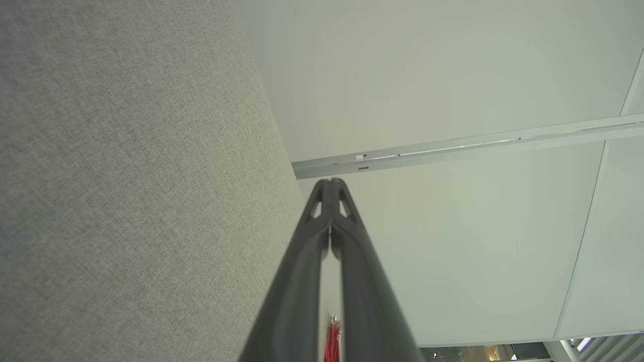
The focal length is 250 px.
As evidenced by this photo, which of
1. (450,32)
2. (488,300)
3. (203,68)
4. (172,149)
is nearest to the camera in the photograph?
(172,149)

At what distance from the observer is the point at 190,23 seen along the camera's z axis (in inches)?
8.87

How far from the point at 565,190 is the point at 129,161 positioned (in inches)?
41.51

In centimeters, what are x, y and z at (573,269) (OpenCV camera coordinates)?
(93.0, 36.2, 85.1)

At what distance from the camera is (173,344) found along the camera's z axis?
0.549 ft

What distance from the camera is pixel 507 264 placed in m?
0.908

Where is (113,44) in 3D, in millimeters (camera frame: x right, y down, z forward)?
(-132, -81, 149)

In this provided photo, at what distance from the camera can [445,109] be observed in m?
0.672

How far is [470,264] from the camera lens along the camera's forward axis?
0.940m

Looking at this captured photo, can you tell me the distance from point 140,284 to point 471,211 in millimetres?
920

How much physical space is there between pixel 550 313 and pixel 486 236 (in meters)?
0.560

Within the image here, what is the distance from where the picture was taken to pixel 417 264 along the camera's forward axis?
38.89 inches

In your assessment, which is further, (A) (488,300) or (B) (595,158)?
(A) (488,300)

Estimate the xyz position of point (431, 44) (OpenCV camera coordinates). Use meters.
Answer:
(0.270, -0.314, 0.594)

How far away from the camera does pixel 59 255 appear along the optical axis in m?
0.113

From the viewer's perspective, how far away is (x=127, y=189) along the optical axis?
148 mm

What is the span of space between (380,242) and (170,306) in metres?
0.880

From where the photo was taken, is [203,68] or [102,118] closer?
[102,118]

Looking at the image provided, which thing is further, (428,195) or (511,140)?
(428,195)

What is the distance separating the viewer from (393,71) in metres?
0.641

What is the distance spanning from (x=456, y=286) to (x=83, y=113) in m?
1.234

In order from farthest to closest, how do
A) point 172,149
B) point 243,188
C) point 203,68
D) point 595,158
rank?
1. point 595,158
2. point 243,188
3. point 203,68
4. point 172,149

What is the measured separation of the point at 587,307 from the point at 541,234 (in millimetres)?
486
